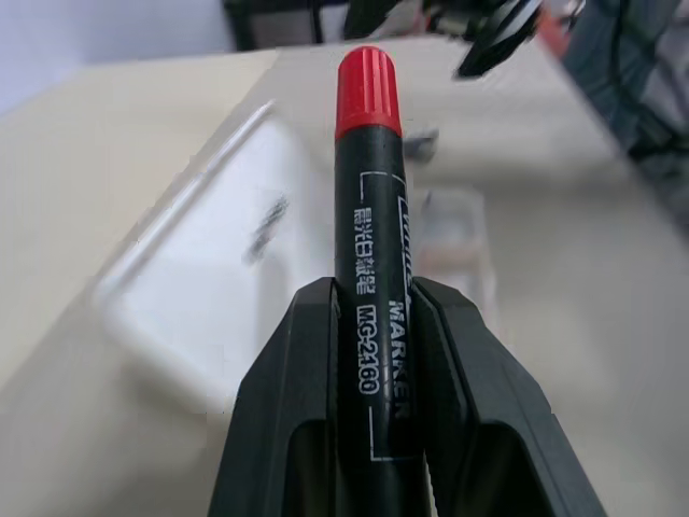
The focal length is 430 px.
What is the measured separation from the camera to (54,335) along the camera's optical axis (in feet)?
0.814

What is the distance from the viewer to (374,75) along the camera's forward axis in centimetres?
11.6

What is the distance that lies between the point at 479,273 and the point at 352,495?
0.610ft

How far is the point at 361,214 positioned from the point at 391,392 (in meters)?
0.040

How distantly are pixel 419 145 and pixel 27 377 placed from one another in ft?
1.048

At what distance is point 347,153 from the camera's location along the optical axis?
10.7 centimetres

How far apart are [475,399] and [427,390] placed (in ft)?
0.049

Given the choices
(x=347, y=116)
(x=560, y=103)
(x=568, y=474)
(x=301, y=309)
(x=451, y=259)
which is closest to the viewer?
(x=568, y=474)

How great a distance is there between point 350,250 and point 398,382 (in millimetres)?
30

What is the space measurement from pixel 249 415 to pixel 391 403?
26 mm

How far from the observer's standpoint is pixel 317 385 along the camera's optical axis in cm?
6.1

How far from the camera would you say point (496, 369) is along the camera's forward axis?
6.4 cm

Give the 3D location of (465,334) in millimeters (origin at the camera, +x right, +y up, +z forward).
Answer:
(20, -12, 69)

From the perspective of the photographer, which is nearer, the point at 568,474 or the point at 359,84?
the point at 568,474

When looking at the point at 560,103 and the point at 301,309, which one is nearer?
the point at 301,309

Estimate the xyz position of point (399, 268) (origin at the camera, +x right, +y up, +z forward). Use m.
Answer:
(0.012, -0.002, 0.090)

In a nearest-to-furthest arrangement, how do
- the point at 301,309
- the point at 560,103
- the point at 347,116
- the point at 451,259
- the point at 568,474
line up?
the point at 568,474
the point at 301,309
the point at 347,116
the point at 451,259
the point at 560,103

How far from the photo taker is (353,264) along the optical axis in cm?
9.0

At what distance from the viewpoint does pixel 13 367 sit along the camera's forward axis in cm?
23.3

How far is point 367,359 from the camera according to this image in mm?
78

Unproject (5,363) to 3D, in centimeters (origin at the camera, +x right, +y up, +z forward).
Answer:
(-19.2, -5.8, 23.7)

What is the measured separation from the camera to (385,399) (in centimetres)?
7.5

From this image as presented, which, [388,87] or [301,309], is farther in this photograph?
[388,87]
